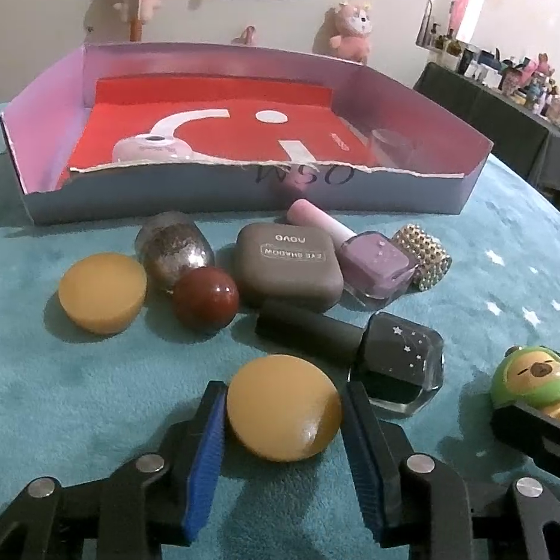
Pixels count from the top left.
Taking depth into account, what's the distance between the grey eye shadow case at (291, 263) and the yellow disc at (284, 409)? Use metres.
0.072
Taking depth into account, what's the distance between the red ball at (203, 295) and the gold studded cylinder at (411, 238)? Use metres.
0.119
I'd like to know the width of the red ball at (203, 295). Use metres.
0.026
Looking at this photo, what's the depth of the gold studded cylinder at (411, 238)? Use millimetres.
193
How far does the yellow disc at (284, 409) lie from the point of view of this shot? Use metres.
0.112
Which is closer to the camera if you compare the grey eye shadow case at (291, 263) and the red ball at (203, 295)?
red ball
